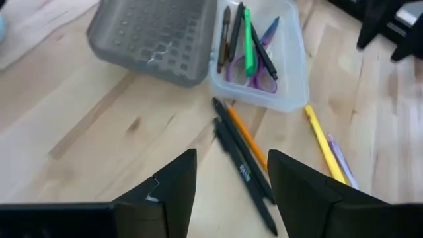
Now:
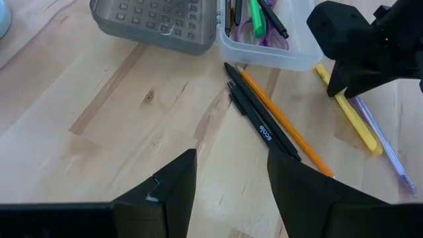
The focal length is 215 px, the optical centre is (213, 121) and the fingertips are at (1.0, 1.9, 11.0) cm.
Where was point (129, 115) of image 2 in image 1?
[113, 142]
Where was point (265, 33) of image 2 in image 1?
[256, 72]
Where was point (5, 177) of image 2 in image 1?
out of view
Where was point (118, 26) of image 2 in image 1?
[113, 53]
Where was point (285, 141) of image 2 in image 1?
[263, 183]
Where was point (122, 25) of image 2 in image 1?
[117, 52]
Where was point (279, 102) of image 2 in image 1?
[263, 141]
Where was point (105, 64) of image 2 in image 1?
[95, 87]
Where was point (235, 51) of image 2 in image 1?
[224, 89]
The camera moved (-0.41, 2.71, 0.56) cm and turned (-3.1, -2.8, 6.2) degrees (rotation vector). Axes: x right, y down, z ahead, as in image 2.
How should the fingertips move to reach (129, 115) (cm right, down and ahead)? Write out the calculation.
Match in image 1: (113, 142)
Lens distortion: small
Without the rotation = (113, 142) rotated by (3.1, 2.8, -6.2) degrees = (128, 140)
Disparity in y = 140 - 115 = 25 px
Pixels from centre = 140 - 121 = 19 px
Depth = (focal length · move down - pixels from centre · move ahead) / disparity = (215 · 2.71 - 19 · 0.56) / 25 = (582.65 - 10.64) / 25 = 572.01 / 25 = 22.9 cm
Right of the camera = (x - centre x) · depth / focal length = (129 - 213) · 22.9 / 215 = -8.9 cm
Down from the camera = (y - centre y) · depth / focal length = (115 - 121) · 22.9 / 215 = -0.6 cm
Offset = (right, down, depth) - fingertips = (-8.9, -0.6, 22.9) - (1.0, 1.9, 11.0) = (-9.9, -2.5, 11.9) cm
Would closing now pinch that exact spot? no
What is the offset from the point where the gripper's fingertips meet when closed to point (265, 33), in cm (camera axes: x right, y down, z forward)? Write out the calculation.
Match in image 1: (256, 72)
Lens distortion: small
Without the rotation = (256, 72) rotated by (3.1, 2.8, -6.2) degrees = (261, 54)
Disparity in y = 54 - 33 = 21 px
Pixels from centre = 54 - 121 = -67 px
Depth = (focal length · move down - pixels from centre · move ahead) / disparity = (215 · 2.71 - (-67) · 0.56) / 21 = (582.65 - (-37.52)) / 21 = 620.17 / 21 = 29.5 cm
Right of the camera = (x - centre x) · depth / focal length = (265 - 213) · 29.5 / 215 = 7.1 cm
Down from the camera = (y - centre y) · depth / focal length = (33 - 121) · 29.5 / 215 = -12.1 cm
Offset = (right, down, depth) - fingertips = (7.1, -12.1, 29.5) - (1.0, 1.9, 11.0) = (6.1, -14.0, 18.5) cm
Would closing now pinch that exact spot? no
